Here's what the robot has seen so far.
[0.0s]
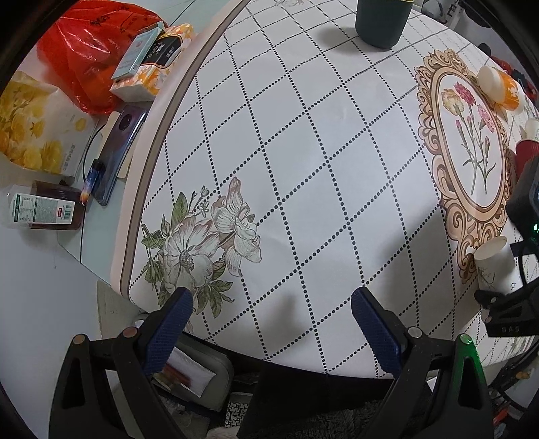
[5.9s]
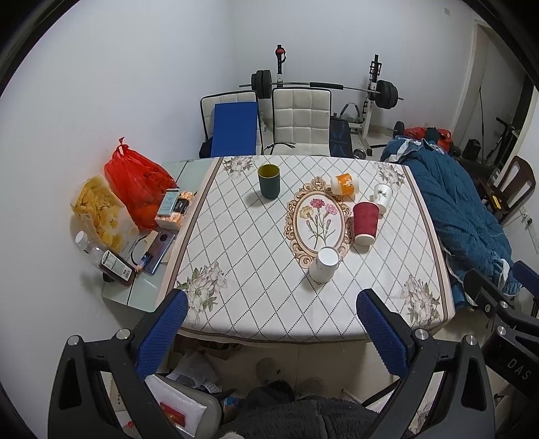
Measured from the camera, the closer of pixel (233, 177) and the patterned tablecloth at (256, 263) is the patterned tablecloth at (256, 263).
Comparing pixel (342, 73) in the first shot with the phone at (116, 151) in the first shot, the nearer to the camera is pixel (342, 73) in the first shot.
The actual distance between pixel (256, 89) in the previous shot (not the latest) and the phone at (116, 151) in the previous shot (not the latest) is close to 23 cm.
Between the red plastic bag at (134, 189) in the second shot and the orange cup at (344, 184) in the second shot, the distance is 73 cm.
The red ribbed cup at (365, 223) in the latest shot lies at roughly 56 cm from the camera.
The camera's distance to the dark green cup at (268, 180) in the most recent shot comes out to 64 cm.
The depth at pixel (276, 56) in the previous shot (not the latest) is 21 cm.
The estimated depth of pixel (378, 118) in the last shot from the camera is 217 cm.
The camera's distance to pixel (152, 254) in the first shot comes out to 23 cm.
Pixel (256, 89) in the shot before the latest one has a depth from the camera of 21 cm.
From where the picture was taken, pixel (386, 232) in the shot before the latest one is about 18 cm away.
